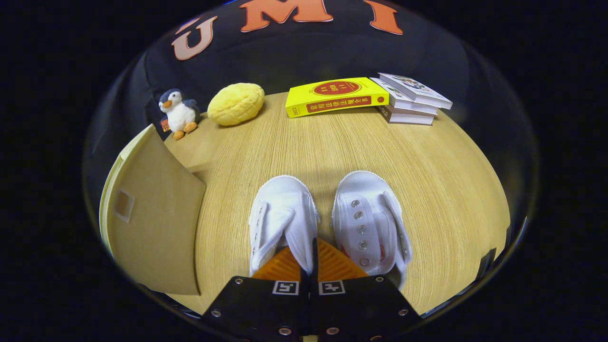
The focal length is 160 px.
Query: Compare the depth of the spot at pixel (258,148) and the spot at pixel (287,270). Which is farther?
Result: That's the spot at pixel (258,148).
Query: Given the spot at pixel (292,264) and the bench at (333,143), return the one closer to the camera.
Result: I'd say the spot at pixel (292,264).
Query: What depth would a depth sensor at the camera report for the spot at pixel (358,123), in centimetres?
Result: The camera is 31.9cm from the spot at pixel (358,123).
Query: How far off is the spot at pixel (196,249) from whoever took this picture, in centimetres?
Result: Around 18.1cm.
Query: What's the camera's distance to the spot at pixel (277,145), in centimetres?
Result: Around 30.0cm.
